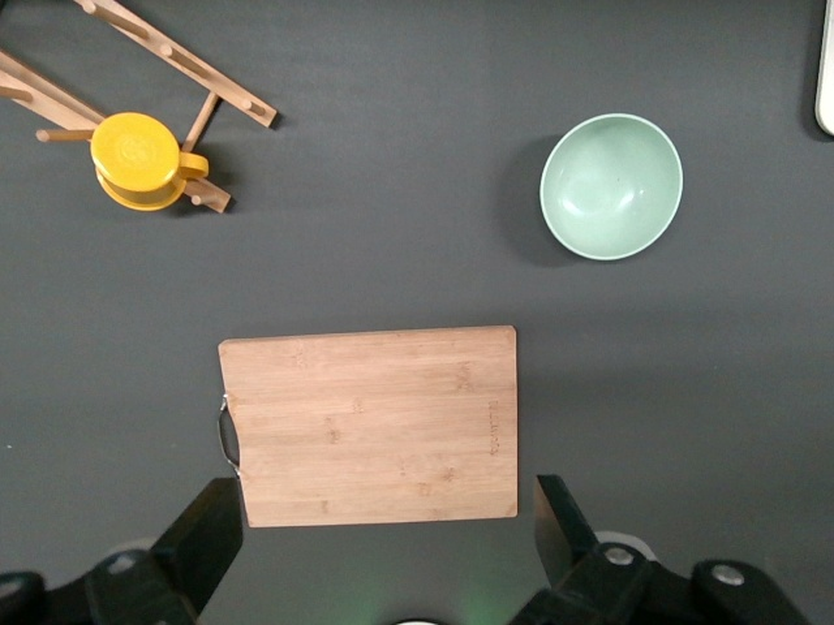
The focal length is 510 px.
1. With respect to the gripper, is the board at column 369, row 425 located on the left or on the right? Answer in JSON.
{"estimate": "left"}
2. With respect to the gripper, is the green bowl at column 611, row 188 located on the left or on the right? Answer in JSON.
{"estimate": "right"}
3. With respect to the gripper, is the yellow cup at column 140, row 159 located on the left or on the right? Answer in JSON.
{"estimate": "left"}
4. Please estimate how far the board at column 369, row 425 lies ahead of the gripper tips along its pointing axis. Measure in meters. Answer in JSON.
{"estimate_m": 0.410}
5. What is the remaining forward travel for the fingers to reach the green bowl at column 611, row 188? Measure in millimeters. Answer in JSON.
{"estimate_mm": 365}
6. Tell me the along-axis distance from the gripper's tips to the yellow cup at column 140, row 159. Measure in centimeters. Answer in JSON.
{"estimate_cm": 27.5}
